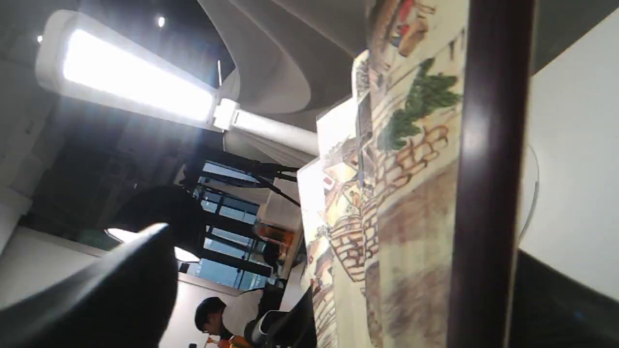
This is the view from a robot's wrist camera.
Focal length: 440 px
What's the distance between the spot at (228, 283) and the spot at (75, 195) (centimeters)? I'd say 190.3 centimeters.
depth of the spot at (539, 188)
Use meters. It's 0.416 meters away.
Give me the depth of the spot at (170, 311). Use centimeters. Close to 11.5 centimeters.
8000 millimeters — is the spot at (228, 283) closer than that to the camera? yes
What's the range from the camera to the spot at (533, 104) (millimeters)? 478 millimeters or so.
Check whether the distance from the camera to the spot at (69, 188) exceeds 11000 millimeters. no
